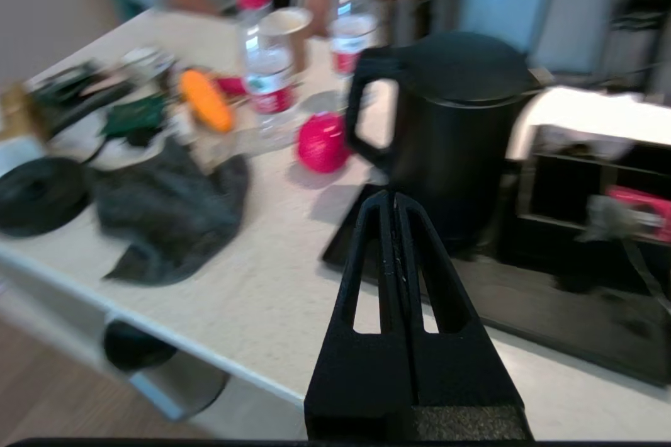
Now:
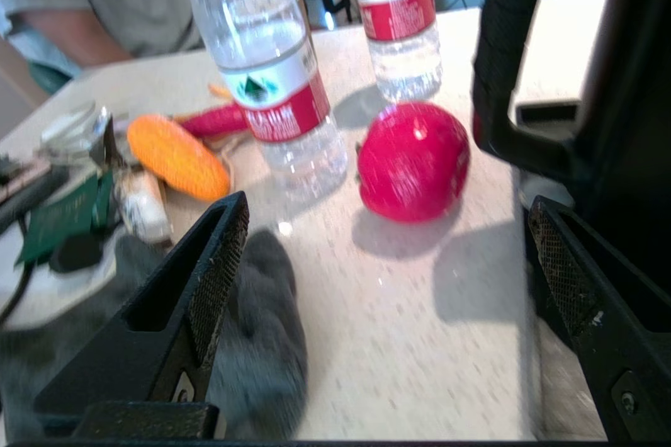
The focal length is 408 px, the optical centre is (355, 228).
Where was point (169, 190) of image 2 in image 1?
[196, 118]
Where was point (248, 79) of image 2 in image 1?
[252, 79]
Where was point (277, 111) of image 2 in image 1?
[263, 98]
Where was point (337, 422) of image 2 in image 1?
[248, 243]
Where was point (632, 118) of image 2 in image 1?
[395, 148]
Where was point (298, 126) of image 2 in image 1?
[273, 109]
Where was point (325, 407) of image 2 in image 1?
[245, 237]
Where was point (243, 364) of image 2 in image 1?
[215, 204]
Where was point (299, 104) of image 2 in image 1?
[277, 96]
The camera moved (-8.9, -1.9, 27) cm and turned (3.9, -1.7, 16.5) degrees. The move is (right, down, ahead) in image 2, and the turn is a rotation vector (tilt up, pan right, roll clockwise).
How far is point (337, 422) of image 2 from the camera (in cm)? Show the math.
Same point in image 1: (248, 243)
Lens distortion: small
With the camera's turn undone = (248, 243) rotated by (-3.9, 1.7, -16.5) degrees = (273, 298)
Disparity in y = 298 - 422 = -124 px
Pixels from centre = 298 - 228 = 70 px
Depth = (focal length * move down - pixels from centre * move ahead) / disparity = (408 * (-1.9) - 70 * 27) / (-124) = (-775.2 - 1890) / (-124) = -2665.2 / (-124) = 21.5 cm
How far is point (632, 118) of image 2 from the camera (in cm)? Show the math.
Same point in image 1: (395, 148)
Lens distortion: small
With the camera's turn undone = (395, 148) rotated by (-3.9, 1.7, -16.5) degrees = (386, 166)
Disparity in x = 386 - 632 = -246 px
Pixels from centre = 386 - 355 = 31 px
Depth = (focal length * move right - pixels from centre * move ahead) / disparity = (408 * (-8.9) - 31 * 27) / (-246) = (-3631.2 - 837) / (-246) = -4468.2 / (-246) = 18.2 cm
